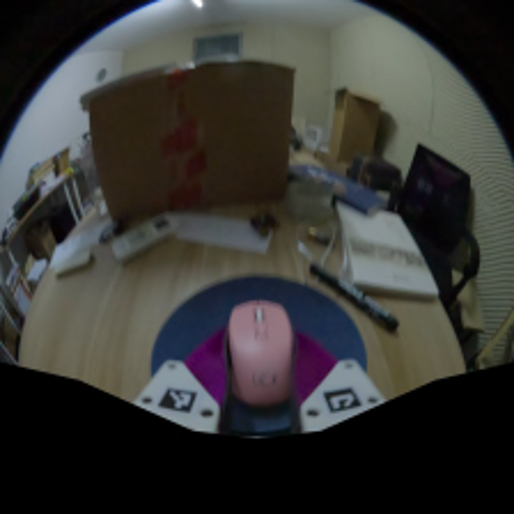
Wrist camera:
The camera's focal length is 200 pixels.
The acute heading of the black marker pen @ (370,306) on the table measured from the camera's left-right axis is 48 deg.
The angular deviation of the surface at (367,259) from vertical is 89 deg.
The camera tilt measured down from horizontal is 42 deg.
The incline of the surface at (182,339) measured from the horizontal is 1 deg.
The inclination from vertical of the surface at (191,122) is 0 deg.
